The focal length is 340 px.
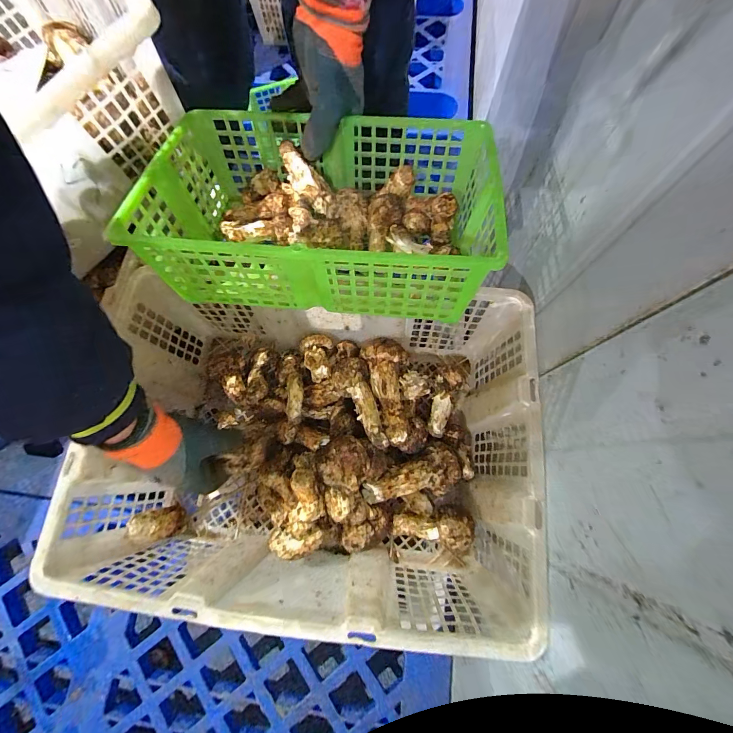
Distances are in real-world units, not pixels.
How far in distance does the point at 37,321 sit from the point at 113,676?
666 mm

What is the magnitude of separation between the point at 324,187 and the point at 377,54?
0.460ft

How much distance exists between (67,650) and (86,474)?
46.7 centimetres

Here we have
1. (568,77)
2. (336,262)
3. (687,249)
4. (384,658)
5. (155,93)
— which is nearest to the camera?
(687,249)

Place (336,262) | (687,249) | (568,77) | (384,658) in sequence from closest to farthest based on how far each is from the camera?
(687,249), (336,262), (568,77), (384,658)

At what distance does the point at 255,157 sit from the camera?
41.7 centimetres

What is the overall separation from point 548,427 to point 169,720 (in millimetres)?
738

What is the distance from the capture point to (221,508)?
0.478 m

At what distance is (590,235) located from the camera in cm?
30.2

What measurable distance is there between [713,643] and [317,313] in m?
0.434

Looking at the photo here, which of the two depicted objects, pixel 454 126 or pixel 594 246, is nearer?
pixel 594 246

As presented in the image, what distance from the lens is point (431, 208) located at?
1.264 feet

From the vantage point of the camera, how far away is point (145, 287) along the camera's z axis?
439 mm

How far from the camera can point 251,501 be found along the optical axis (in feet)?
1.571

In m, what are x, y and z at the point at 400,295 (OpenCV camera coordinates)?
(0.033, -0.069, 0.326)

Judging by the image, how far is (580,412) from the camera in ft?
0.918

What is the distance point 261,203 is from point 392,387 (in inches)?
11.12

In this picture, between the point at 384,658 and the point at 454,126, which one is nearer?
the point at 454,126

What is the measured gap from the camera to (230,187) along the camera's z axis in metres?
0.444

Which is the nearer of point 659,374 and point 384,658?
point 659,374

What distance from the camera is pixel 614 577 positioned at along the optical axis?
0.220 metres

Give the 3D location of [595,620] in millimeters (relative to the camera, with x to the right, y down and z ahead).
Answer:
(159, 176, 233)

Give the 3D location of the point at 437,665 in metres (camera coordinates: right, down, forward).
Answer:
(0.118, 0.493, 0.555)
